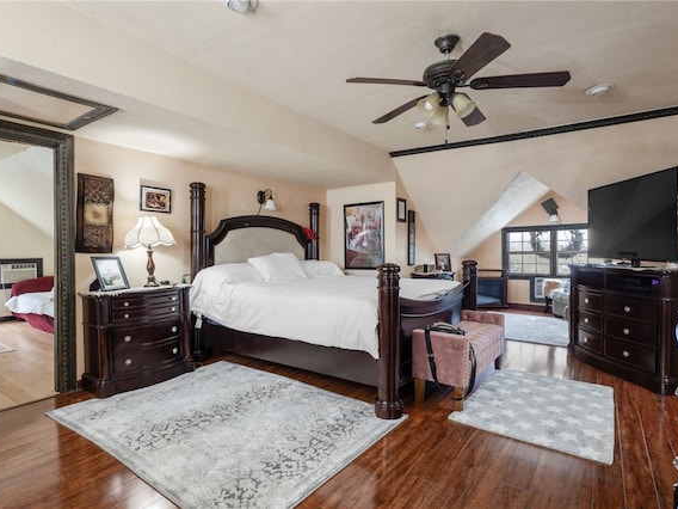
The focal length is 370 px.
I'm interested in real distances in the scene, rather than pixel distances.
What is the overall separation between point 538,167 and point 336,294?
131 inches

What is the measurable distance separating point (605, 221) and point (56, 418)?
528cm

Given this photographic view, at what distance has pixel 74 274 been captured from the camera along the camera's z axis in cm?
313

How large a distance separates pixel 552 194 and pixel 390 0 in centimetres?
648

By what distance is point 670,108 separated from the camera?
3696 millimetres

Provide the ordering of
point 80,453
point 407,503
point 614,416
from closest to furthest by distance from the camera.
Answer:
point 407,503 → point 80,453 → point 614,416

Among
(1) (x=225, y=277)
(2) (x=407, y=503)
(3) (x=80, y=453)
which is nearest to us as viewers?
(2) (x=407, y=503)

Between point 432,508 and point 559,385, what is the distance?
2160 mm

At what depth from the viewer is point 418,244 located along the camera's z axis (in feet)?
20.2

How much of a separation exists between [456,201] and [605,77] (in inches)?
109

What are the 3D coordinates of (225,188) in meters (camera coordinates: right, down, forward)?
(-1.44, -0.83, 4.62)

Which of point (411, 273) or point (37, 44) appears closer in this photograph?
point (37, 44)

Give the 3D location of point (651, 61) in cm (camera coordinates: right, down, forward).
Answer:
(231, -143, 283)

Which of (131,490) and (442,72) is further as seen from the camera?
(442,72)

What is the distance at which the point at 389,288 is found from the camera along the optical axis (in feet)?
8.65

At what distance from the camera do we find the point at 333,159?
427 centimetres

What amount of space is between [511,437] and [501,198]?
393 centimetres

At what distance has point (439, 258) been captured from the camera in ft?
22.0

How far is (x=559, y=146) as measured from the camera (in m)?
4.42

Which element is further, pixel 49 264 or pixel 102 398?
pixel 49 264

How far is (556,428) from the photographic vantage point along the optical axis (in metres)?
2.53

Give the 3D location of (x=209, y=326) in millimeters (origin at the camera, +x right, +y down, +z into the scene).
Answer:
(-1405, 781, 3963)

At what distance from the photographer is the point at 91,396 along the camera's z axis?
298 centimetres
